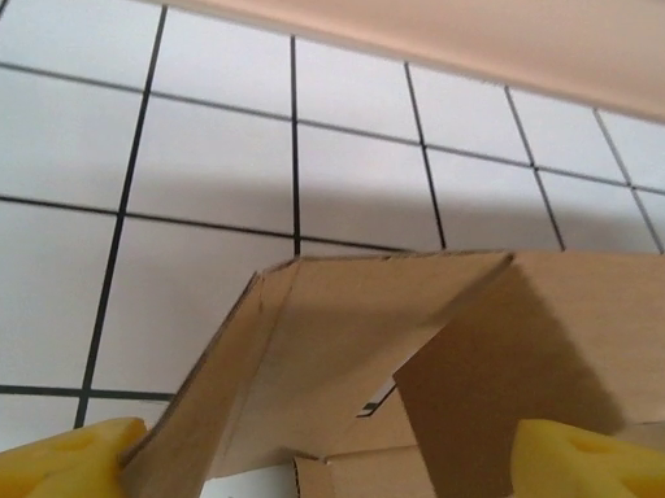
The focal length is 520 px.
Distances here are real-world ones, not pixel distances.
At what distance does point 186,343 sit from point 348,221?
0.13 meters

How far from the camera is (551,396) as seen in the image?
0.11m

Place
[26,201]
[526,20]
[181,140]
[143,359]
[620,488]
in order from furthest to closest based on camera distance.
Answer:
[526,20] > [181,140] > [26,201] > [143,359] > [620,488]

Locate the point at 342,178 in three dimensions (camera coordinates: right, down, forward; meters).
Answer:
(0.006, -0.047, 0.346)

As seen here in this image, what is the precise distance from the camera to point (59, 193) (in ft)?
0.90

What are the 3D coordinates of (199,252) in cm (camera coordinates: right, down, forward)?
(-7.3, 0.2, 28.2)

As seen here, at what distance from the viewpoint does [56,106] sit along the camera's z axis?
30.6cm

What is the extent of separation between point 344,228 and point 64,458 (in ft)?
0.84

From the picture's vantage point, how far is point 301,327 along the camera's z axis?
12.3 cm

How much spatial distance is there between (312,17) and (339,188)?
19.0 cm

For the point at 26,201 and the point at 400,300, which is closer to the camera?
the point at 400,300

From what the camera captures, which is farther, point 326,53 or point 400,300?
point 326,53

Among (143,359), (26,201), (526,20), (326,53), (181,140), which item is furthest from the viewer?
(526,20)

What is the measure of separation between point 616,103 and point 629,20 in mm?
83

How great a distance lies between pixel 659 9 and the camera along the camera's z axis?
0.46 m

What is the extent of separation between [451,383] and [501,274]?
3.3 centimetres

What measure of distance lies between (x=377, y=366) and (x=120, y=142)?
22.9cm

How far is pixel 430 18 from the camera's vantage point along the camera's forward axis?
1.484 ft

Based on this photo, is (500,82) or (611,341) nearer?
(611,341)

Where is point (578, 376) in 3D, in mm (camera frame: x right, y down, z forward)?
(52, 27, 108)

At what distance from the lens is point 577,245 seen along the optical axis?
0.38 m

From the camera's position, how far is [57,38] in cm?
33.6

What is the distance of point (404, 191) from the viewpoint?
1.170 feet
